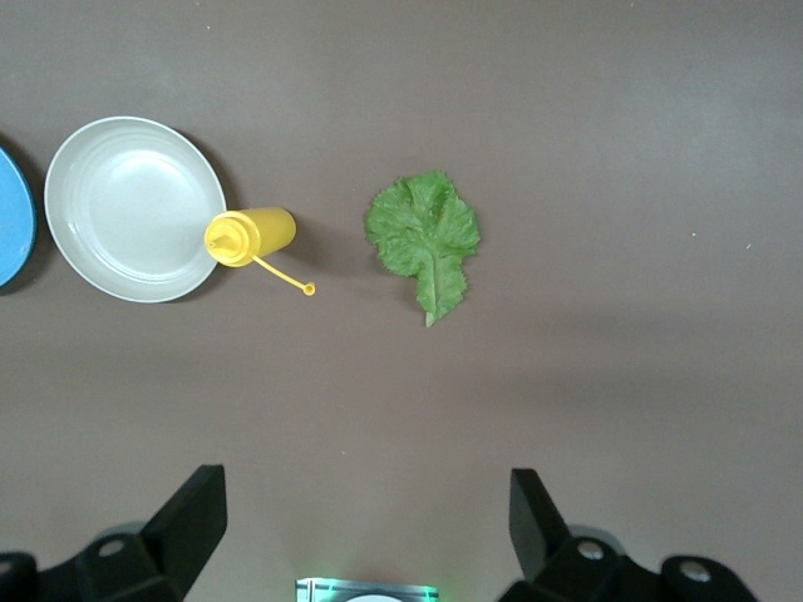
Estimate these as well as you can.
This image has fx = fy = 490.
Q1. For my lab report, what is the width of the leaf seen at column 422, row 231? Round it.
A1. 4 inches

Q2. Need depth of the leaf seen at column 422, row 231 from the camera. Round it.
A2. 21 inches

